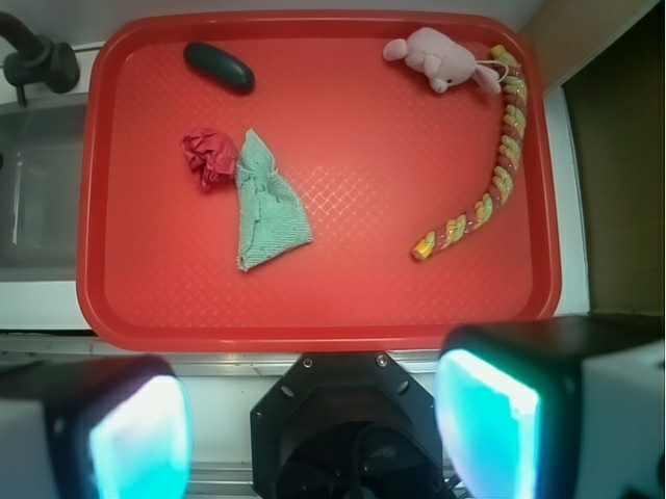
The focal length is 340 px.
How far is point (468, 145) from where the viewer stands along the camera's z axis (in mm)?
313

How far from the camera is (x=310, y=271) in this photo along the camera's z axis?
0.988 ft

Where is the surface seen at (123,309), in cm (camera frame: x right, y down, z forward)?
(-17.0, 4.8, 29.7)

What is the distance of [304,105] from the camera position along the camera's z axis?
315 millimetres

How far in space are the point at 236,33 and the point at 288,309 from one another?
26.3 cm

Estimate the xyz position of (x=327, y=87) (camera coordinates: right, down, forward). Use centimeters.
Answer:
(1.0, -15.6, 31.6)

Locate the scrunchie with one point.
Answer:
(209, 156)

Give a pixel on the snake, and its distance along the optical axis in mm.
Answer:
(489, 187), 306 mm

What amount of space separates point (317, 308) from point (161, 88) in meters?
0.25

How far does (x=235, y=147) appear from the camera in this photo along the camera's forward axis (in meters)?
0.31

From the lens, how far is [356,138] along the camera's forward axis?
0.31 metres

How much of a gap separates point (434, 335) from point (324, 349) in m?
0.09

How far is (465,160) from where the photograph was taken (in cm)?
31.2

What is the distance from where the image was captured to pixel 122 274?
29.9 centimetres

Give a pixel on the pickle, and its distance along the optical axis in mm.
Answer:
(220, 68), 302 mm

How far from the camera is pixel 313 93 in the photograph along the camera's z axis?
316 mm

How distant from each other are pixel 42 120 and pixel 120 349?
242 millimetres
